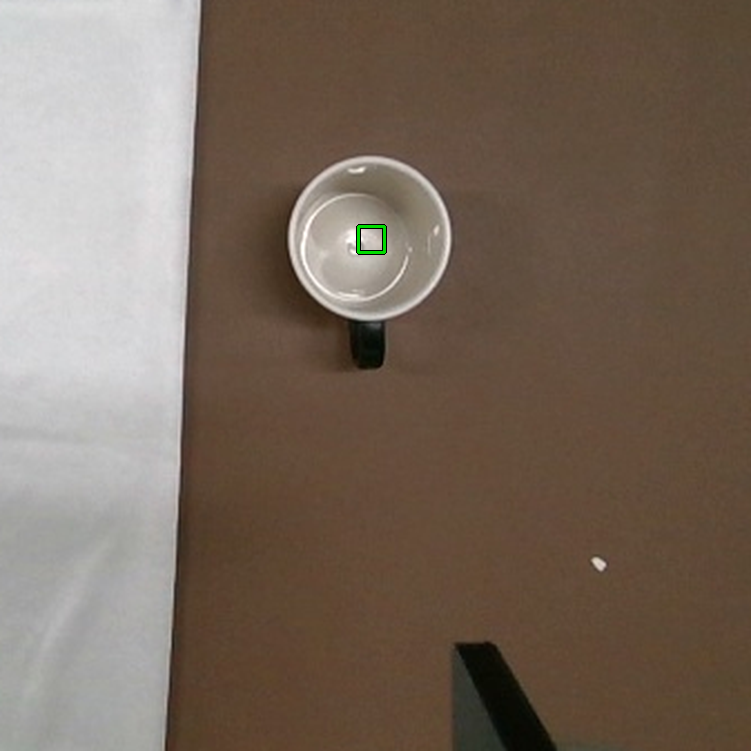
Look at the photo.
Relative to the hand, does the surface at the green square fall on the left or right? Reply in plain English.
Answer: My answer: right.
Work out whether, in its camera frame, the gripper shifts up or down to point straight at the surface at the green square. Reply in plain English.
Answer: Go up to aim at the surface at the green square.
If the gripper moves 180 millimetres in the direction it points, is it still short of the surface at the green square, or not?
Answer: Yes.
